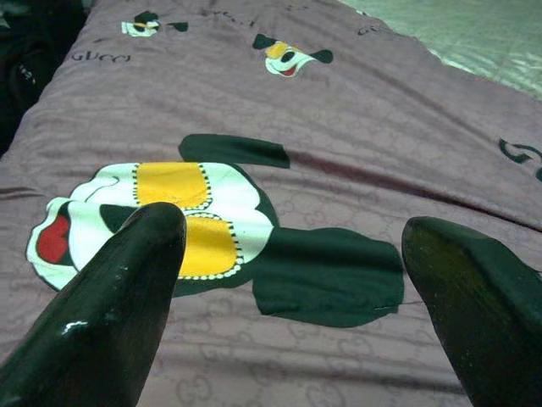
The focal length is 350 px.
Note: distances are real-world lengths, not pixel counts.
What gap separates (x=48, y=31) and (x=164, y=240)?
3.459 ft

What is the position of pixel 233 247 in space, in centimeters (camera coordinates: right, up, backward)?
(-2.8, -3.2, -24.9)

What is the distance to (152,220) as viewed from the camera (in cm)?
8.2

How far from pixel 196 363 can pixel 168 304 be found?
3.98 inches

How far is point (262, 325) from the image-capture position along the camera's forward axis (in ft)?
0.655

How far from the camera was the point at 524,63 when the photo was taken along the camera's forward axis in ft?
2.013

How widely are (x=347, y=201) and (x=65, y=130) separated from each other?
0.321 meters

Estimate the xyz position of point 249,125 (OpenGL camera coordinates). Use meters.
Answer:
(-0.025, 0.087, -0.387)

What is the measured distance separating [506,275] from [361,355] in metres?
0.140

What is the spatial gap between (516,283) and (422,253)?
3.0cm

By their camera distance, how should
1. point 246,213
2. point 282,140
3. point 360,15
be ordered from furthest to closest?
1. point 360,15
2. point 282,140
3. point 246,213

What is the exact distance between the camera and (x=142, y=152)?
0.343 meters

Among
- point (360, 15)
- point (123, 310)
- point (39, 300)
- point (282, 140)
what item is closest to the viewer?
point (123, 310)

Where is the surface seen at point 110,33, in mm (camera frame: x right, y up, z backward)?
(-304, 319, -649)

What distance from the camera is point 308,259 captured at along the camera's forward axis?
0.239m

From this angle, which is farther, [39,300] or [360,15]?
[360,15]

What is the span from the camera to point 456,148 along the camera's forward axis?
35.2 centimetres

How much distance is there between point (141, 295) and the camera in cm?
6.8

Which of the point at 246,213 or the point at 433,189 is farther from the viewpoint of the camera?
the point at 433,189

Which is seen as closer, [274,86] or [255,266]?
[255,266]

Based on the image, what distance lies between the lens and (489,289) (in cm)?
6.4

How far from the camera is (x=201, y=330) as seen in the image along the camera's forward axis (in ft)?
0.616

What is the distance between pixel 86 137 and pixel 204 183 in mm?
164
